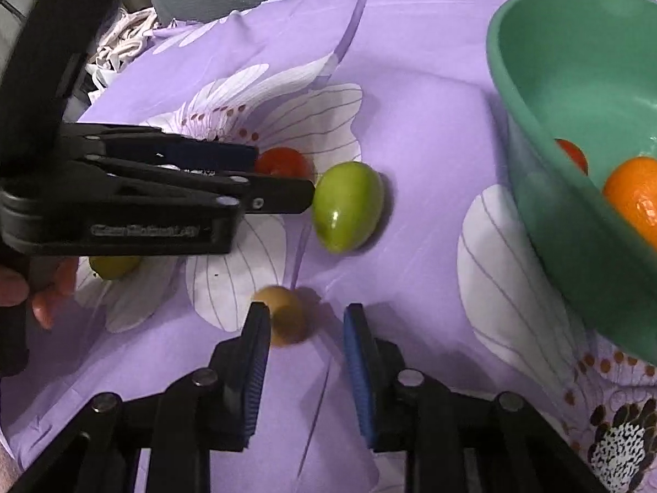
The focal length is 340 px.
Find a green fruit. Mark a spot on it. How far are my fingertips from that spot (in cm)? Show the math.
Where the fingertips would meet: pixel (311, 322), depth ~ 12.9 cm
Green fruit: pixel (348, 198), depth ~ 14.2 cm
Ahead = object depth - fingertip depth = 14.2 - 12.9 = 1.3 cm
Right of the fingertips ~ 1.6 cm
Down from the fingertips ~ -4.9 cm
Straight-line distance = sqrt(ahead**2 + right**2 + down**2) = sqrt(1.3**2 + 1.6**2 + (-4.9)**2) = 5.3 cm
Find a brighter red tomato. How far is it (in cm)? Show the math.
Location: (281, 160)
Edge pixels: (256, 160), (310, 164)
Span in the image = sqrt((310 - 256)**2 + (164 - 160)**2) = 54 px
Actual span ~ 3.1 cm
Distance from the camera = focal length * actual span / span in the image = 340 * 3.1 / 54 = 19.5 cm
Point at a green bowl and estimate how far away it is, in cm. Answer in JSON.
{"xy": [575, 75], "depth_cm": 14.0}
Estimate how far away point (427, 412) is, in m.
0.063
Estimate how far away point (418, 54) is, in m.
0.229
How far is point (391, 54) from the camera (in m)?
0.240
